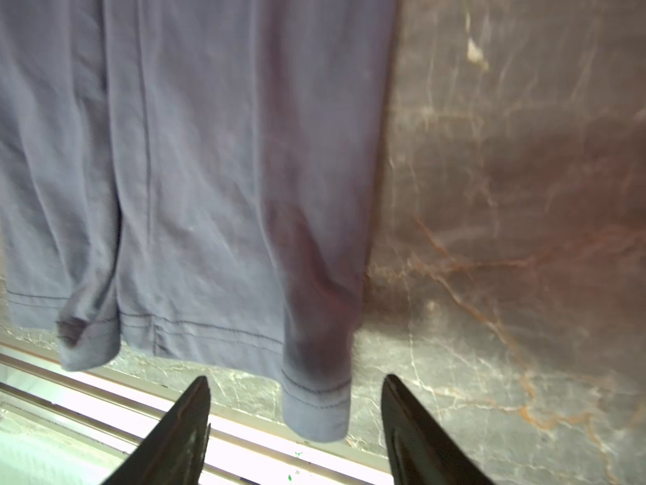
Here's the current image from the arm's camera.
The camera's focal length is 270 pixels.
(1) Would the metal rail at (x=120, y=399) be farther from the viewpoint than point (x=585, y=112)?
Solution: yes
(2) I'd like the distance from the camera to point (x=405, y=251).
Solution: 0.128 m
(3) Need the farther of point (x=150, y=460) and point (x=604, y=383) from the camera.
Solution: point (x=604, y=383)
(4) In this image, is point (x=382, y=216) over 0.23 m away from the camera?
Solution: no
(5) depth from camera for point (x=253, y=105)
Solution: 0.114 m
(6) How far does point (x=528, y=153) lie from the point of view of this shot?
Solution: 0.113 m
